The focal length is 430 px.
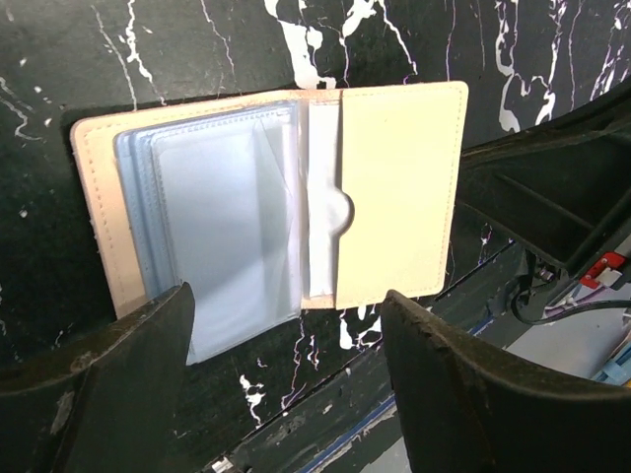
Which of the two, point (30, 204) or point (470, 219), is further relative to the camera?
point (470, 219)

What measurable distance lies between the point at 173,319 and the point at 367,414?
23.1cm

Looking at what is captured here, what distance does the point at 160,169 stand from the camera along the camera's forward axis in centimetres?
13.7

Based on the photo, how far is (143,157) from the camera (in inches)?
5.21

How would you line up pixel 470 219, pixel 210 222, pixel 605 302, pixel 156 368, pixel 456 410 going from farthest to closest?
pixel 605 302 > pixel 470 219 > pixel 210 222 > pixel 156 368 > pixel 456 410

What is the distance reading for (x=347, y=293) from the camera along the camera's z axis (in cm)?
20.5

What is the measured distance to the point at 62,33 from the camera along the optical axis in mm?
116

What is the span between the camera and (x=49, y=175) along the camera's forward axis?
0.126m

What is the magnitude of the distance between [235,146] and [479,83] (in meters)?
0.160

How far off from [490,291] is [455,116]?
21.2cm

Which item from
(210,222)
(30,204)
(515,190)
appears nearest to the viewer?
(30,204)

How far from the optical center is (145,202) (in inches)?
5.45

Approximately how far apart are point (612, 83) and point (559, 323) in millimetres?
267

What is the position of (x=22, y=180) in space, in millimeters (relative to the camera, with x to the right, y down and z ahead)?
(-88, -17, 122)

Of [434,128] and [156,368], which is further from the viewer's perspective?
[434,128]

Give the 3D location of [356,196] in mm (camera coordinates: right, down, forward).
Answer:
(17, -17, 184)

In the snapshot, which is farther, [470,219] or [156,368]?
[470,219]

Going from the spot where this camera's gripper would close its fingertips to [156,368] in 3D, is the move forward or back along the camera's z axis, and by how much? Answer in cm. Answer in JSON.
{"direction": "back", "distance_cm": 4.5}

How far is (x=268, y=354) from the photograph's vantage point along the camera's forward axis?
0.715ft

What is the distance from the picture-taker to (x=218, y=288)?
16.7 centimetres

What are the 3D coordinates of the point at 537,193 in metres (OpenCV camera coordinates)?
(0.103, -0.020, 0.204)

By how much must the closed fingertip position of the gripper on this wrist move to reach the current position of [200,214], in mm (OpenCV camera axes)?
(-30, -27, 2)

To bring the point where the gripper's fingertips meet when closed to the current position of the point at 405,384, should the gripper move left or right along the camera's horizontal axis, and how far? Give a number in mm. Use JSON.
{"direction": "right", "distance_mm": 35}

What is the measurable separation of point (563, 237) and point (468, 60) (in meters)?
0.102

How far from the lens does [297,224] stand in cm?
18.0

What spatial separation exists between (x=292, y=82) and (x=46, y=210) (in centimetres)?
10.0

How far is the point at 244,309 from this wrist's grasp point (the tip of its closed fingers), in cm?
3.7
